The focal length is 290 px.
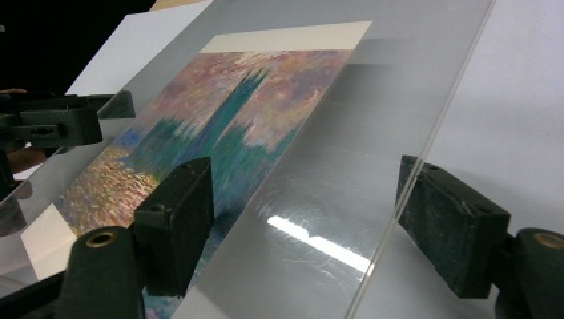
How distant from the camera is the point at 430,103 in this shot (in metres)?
0.118

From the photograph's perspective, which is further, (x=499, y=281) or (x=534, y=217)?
(x=534, y=217)

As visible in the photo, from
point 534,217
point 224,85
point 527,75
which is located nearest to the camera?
point 534,217

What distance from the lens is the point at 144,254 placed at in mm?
62

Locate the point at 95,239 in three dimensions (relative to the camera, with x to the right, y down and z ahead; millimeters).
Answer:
(-40, 17, 62)

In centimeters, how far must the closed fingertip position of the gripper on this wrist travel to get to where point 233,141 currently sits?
3.3

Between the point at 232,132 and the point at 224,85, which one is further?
the point at 224,85

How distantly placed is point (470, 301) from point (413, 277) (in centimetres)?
2.6

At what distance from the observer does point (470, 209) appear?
64mm

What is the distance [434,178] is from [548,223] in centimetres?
5.2

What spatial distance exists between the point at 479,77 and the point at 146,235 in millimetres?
144

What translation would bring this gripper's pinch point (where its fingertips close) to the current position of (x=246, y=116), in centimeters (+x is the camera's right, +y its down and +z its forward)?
(-2.5, -2.6, 1.8)

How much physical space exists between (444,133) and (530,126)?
28mm

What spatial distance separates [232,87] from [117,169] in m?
0.078

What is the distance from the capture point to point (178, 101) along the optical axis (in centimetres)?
17.8

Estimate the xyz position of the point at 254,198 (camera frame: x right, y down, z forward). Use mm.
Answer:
(-8, 12, 91)

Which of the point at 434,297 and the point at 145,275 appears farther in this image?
the point at 434,297

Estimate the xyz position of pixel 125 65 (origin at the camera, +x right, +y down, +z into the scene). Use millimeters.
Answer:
(-206, -124, 380)

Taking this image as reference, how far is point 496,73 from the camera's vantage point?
0.124 meters

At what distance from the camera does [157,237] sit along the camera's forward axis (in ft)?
0.204

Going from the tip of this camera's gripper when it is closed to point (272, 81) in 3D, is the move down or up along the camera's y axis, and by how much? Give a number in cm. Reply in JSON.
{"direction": "up", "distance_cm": 4.6}

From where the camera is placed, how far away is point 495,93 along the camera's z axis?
12.1 cm

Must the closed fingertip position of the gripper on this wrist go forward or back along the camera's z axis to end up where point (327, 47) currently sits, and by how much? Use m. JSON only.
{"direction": "forward", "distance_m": 0.025}

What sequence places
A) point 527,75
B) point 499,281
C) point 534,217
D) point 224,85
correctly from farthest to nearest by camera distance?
point 224,85 → point 527,75 → point 534,217 → point 499,281

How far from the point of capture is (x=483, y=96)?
0.123 metres

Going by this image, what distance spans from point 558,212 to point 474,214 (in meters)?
0.058

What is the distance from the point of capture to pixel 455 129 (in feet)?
0.404
